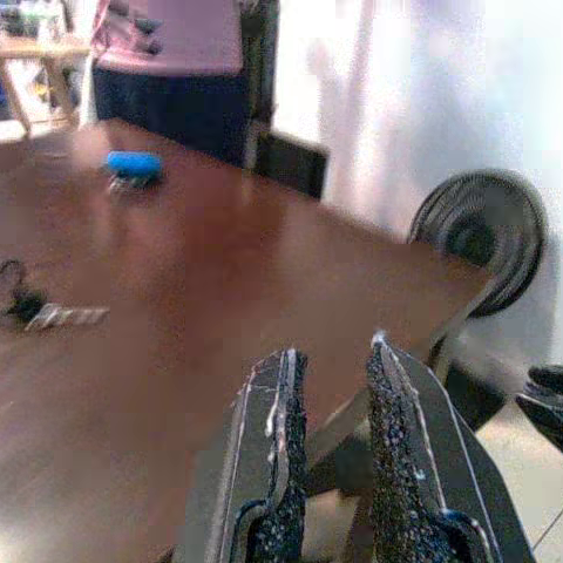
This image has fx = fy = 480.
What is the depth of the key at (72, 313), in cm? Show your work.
Real span ≈ 6.3 cm
Edges: (33, 318), (108, 309)
Apparent span = √((108 − 33)² + (318 − 309)²) = 76 px
Distance from the camera = focal length × real span / apparent span = 480 × 6.3 / 76 = 39.8 cm
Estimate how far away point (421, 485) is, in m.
0.07
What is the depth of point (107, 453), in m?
0.30
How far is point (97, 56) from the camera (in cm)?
94.8
